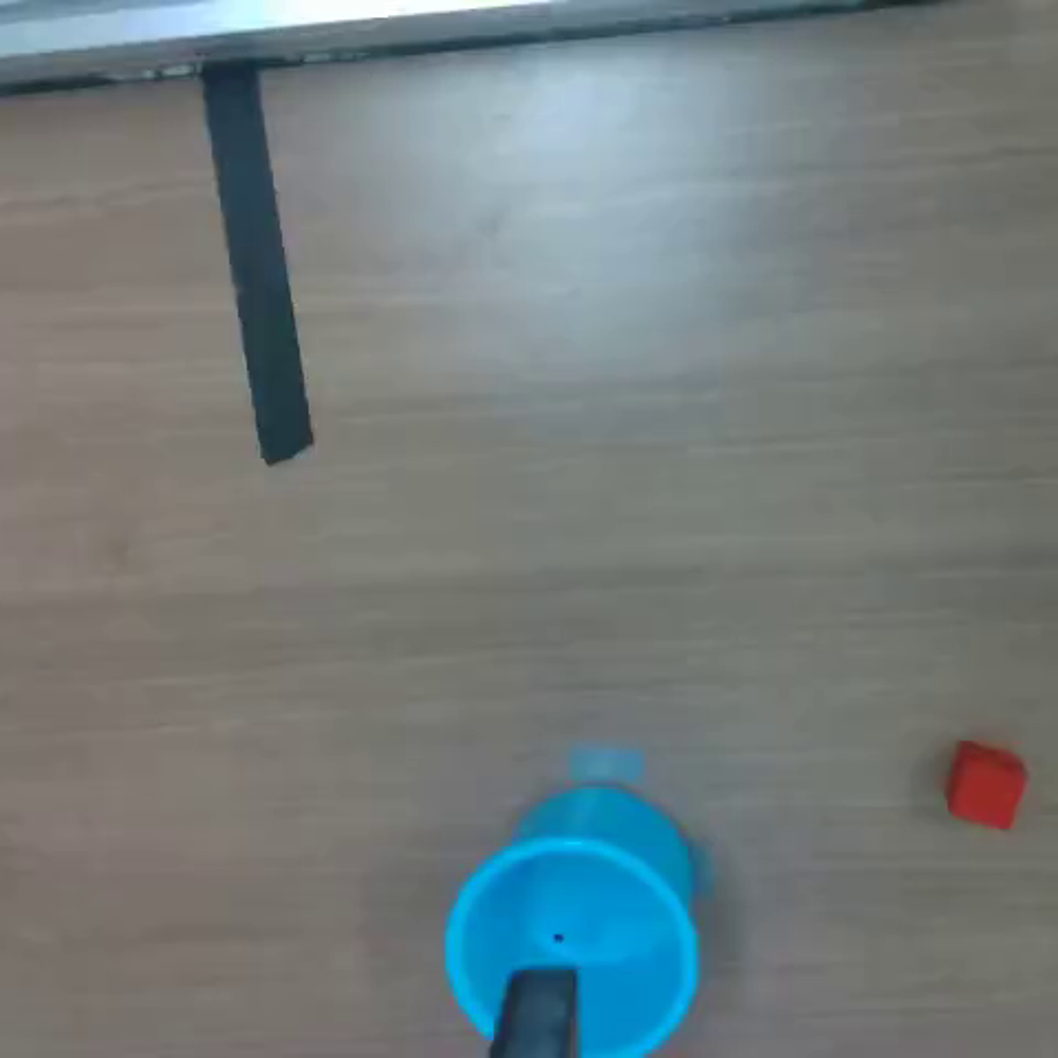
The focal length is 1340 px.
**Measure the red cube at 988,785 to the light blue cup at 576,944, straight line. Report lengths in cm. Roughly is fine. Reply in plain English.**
Estimated: 20 cm.

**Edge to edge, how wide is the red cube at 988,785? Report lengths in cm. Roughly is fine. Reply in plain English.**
Just about 3 cm.

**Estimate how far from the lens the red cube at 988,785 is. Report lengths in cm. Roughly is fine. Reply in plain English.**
Close to 55 cm.

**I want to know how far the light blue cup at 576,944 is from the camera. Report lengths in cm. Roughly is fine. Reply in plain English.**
The camera is 60 cm from the light blue cup at 576,944.

